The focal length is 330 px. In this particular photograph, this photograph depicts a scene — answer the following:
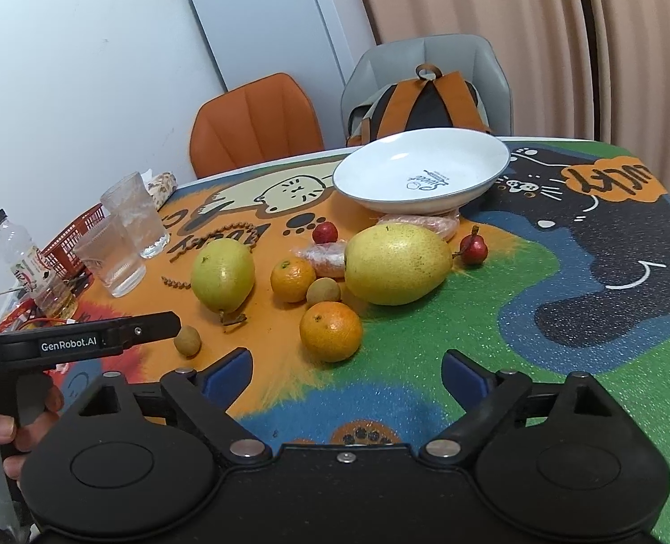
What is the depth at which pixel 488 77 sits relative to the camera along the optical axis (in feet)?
2.09

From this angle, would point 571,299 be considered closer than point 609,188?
Yes

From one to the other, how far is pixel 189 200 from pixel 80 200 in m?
0.42

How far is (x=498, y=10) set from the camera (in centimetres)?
94.8

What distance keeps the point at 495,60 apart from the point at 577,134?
92.7 centimetres

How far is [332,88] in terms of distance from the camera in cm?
105.6

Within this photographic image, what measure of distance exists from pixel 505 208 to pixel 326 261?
7.53 inches

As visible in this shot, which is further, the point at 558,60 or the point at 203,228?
the point at 558,60

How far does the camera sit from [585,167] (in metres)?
0.32

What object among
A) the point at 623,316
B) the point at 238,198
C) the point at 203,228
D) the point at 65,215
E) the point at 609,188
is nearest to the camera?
the point at 623,316

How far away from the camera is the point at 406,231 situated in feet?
0.74

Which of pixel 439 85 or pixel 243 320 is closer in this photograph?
pixel 243 320

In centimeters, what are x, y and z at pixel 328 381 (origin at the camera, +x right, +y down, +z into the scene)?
(-0.5, 7.5, 22.1)

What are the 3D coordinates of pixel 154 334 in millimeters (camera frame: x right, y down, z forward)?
(-122, 42, 199)

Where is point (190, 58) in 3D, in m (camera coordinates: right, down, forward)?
(-0.568, -0.824, 1.008)

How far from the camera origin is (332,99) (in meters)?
1.08

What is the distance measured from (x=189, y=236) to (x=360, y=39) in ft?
3.53

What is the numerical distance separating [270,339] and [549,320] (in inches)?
8.51

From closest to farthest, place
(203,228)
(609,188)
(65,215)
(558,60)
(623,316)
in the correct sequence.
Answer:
(623,316) < (609,188) < (203,228) < (65,215) < (558,60)

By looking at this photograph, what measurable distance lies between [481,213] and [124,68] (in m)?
1.13

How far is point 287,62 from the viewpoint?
102.7cm

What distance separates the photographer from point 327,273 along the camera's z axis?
0.29m

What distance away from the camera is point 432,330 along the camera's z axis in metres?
0.23
